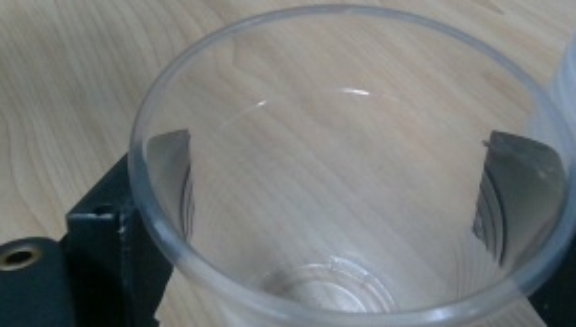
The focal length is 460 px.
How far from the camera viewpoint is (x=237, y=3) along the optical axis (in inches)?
10.72

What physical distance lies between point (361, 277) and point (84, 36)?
206mm

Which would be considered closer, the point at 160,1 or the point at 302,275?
the point at 302,275

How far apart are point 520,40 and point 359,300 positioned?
0.19 meters

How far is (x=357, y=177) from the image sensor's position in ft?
0.34

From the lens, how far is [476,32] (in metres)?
0.25

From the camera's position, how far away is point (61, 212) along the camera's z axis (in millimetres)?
174

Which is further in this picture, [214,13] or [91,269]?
[214,13]

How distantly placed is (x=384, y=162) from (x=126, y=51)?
0.18 meters

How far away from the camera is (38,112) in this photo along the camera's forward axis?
0.688ft

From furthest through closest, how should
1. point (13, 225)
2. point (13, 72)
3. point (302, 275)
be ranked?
point (13, 72)
point (13, 225)
point (302, 275)

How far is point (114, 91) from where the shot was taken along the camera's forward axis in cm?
21.9

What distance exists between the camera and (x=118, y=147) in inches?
7.69

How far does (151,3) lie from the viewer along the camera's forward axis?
27.2 cm

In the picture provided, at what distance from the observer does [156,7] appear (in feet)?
0.88

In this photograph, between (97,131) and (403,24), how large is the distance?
0.508 ft

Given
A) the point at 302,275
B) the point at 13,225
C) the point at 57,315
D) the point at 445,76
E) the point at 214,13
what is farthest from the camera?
the point at 214,13

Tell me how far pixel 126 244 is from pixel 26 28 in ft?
0.81

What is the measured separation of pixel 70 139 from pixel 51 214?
0.130 feet

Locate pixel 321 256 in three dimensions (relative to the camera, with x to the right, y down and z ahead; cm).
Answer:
(0.9, 2.6, 12.7)

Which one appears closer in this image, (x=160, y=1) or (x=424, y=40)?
(x=424, y=40)

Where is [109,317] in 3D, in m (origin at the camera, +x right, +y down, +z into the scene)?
(-0.025, 0.022, 0.066)

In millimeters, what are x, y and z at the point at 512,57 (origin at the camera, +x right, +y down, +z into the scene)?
(119, -56, 238)
